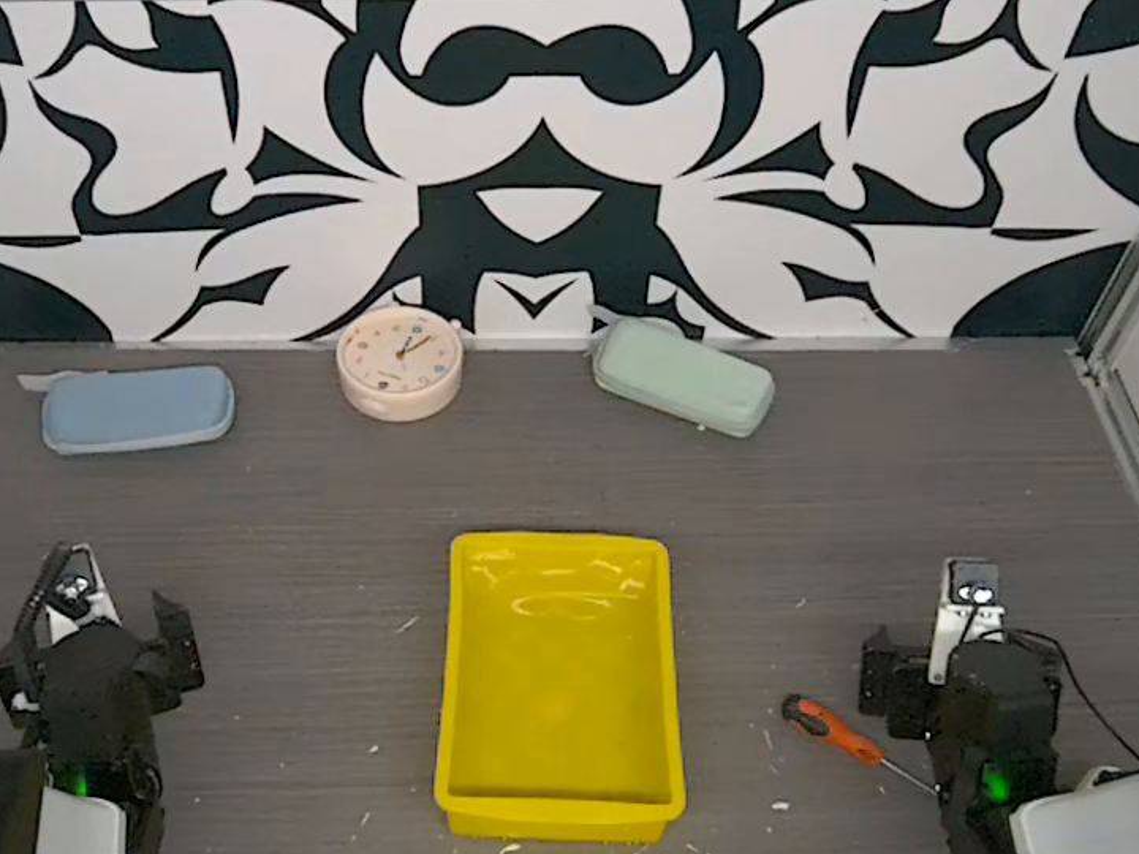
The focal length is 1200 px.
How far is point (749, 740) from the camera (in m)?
0.962
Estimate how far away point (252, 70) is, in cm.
104.6
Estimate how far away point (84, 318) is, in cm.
125.3
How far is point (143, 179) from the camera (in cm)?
113.4
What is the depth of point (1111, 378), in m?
1.270
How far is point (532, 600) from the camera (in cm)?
106.4
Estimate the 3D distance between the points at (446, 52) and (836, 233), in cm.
42.5
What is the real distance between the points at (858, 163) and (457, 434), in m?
0.456
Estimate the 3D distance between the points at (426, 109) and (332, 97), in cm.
8.3
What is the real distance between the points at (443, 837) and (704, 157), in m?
0.653
